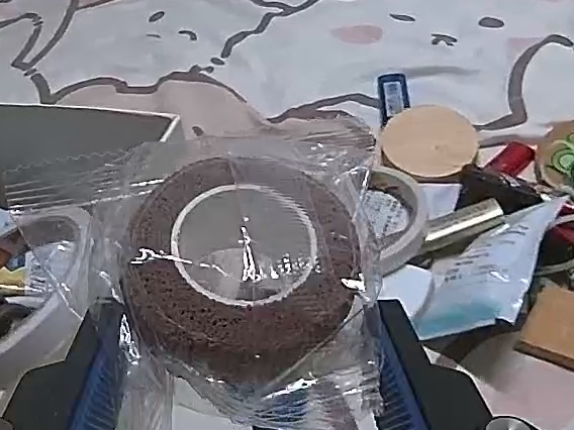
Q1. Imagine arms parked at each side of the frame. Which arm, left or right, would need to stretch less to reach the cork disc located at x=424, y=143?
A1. right

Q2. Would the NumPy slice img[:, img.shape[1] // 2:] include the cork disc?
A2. yes

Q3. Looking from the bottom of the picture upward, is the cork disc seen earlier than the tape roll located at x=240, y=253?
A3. no

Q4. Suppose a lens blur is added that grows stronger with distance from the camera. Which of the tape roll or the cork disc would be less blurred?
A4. the tape roll

